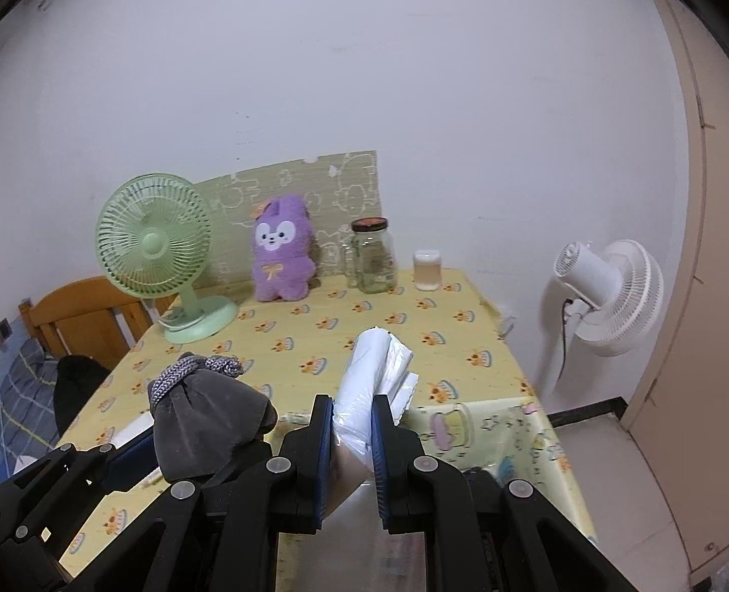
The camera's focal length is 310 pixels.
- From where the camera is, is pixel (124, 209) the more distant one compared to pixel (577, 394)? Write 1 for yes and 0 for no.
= 0
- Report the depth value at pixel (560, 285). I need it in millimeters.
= 736
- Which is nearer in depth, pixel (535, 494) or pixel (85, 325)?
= pixel (535, 494)
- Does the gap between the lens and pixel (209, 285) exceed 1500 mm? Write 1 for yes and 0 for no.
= 0
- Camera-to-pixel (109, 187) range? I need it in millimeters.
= 592
